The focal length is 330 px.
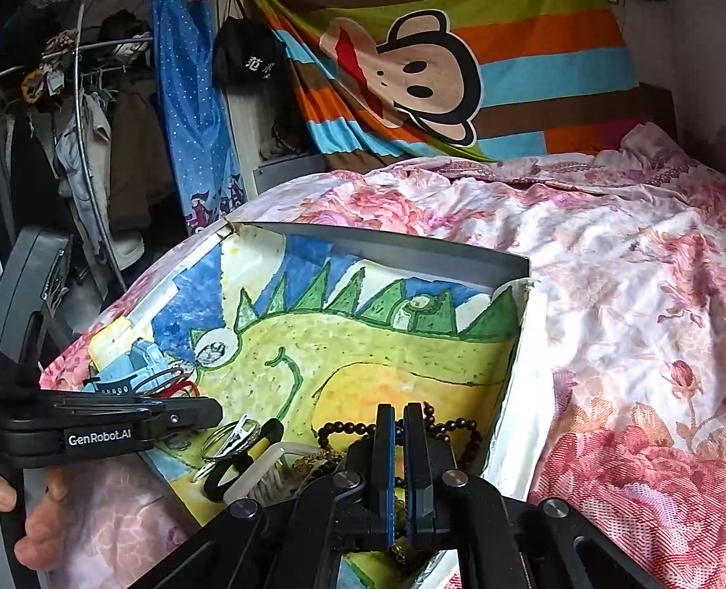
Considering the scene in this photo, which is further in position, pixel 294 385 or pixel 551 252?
pixel 551 252

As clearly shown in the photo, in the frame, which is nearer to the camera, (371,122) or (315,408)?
(315,408)

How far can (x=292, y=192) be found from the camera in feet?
2.070

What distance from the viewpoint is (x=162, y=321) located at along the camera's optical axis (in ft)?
1.002

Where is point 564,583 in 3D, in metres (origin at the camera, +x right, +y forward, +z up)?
(0.037, 0.035, -0.054)

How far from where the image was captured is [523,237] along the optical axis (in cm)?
43.4

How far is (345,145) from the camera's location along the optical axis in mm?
1115

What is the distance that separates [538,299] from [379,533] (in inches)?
7.01

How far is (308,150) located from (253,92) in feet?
1.497

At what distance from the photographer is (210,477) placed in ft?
0.512

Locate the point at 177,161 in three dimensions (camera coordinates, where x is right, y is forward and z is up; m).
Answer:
(-0.628, 0.923, 0.459)

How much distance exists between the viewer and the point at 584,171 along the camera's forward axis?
88.6 centimetres

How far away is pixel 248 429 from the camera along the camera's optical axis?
0.192 m

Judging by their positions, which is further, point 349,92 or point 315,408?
point 349,92

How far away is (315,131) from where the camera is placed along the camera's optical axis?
3.572ft

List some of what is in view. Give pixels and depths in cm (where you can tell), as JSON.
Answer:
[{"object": "floral bedspread", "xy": [659, 343], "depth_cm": 19.6}, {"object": "striped monkey blanket", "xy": [433, 74], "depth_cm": 116.7}, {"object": "gold chain", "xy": [402, 544]}, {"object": "clothes rack", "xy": [84, 128]}]

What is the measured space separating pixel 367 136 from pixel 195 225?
0.698m

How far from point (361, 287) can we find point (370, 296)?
0.045 feet
